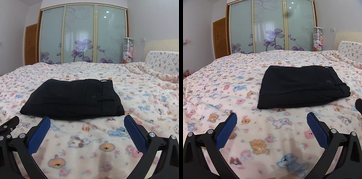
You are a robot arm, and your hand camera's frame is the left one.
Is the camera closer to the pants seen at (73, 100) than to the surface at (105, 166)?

Nope.

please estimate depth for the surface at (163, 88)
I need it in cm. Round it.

The camera sees the surface at (163, 88) at a depth of 44 centimetres.

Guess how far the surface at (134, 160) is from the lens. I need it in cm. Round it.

The surface at (134, 160) appears at a camera distance of 10 centimetres.

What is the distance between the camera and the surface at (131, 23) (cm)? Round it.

In this image, the depth of the surface at (131, 23) is roughly 164 centimetres.

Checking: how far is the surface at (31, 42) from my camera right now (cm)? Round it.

Looking through the camera, the surface at (31, 42) is about 240 centimetres away.

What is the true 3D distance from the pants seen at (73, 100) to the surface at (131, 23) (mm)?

The segment joining the pants seen at (73, 100) and the surface at (131, 23) has a length of 2523 millimetres.

